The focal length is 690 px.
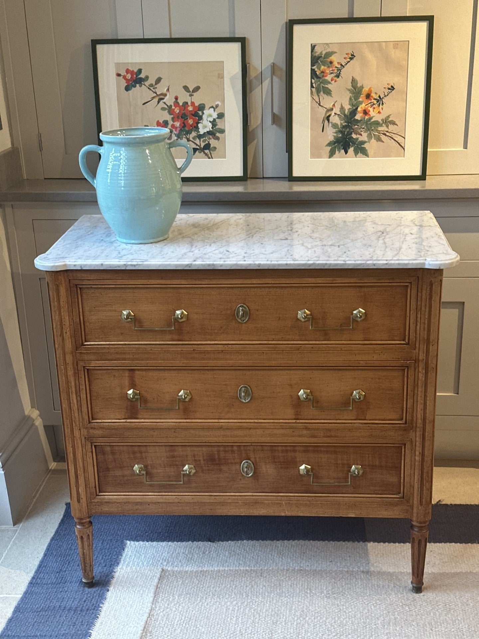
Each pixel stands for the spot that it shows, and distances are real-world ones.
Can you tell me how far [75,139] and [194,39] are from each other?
521 millimetres

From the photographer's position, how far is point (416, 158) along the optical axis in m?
2.26

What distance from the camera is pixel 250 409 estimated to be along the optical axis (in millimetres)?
1765

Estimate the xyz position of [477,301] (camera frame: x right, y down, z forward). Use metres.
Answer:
(0.78, -0.06, 2.28)

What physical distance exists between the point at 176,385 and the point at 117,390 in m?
0.15

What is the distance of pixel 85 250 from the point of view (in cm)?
172

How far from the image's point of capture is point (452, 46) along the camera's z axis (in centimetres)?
219

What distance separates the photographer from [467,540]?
6.86ft

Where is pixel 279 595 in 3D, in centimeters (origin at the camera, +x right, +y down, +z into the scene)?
(11, 76, 189)

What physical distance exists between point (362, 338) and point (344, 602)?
0.74 metres

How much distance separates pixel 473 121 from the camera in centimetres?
225

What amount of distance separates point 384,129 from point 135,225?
977 mm

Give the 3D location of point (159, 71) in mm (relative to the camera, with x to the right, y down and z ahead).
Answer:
(-261, -809, 2256)

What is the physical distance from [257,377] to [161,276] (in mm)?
352

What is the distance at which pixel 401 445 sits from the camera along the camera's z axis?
177cm

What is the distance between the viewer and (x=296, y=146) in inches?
89.9

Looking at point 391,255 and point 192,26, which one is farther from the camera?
point 192,26

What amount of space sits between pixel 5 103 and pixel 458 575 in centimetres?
204

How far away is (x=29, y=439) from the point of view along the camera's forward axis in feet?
7.81

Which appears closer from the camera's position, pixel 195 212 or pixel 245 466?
pixel 245 466

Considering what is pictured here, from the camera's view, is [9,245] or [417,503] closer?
[417,503]
